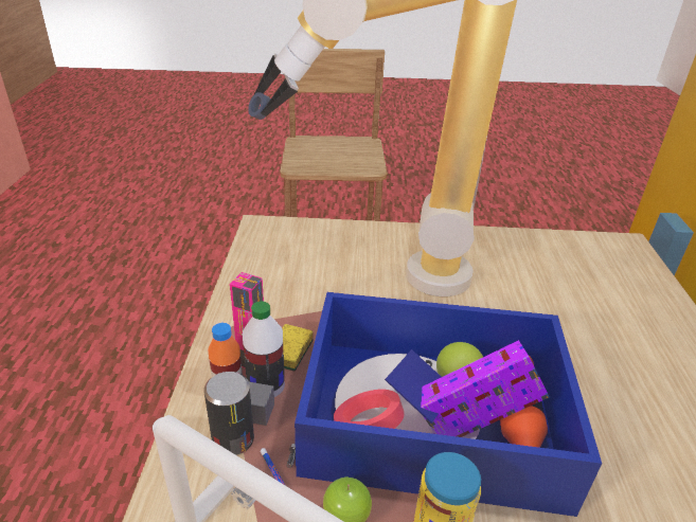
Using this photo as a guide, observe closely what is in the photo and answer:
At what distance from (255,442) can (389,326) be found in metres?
0.31

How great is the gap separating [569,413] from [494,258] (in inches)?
21.76

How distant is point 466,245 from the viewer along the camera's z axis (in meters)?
1.14

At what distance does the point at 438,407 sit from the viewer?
83.0cm

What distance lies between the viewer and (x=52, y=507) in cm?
151.6

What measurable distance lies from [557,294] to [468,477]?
0.66m

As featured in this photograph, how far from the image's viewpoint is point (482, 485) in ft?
2.57

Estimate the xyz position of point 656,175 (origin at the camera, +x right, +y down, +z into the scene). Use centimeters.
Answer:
(121.5, -33.8, 227.8)

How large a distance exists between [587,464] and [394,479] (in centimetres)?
25.5

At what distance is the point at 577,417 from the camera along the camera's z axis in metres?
0.80

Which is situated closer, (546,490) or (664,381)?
(546,490)

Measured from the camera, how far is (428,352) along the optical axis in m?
1.04

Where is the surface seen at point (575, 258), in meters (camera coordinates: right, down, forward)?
(0.536, -0.005, 1.348)

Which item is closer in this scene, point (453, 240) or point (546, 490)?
point (546, 490)

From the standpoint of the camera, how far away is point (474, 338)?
1.01 meters

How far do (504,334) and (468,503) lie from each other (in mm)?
393

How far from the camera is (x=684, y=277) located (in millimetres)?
2043

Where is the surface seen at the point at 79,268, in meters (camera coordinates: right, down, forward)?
(-1.200, 0.033, 2.459)

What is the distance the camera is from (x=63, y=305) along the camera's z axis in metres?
2.24

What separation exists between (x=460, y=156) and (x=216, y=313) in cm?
56.8
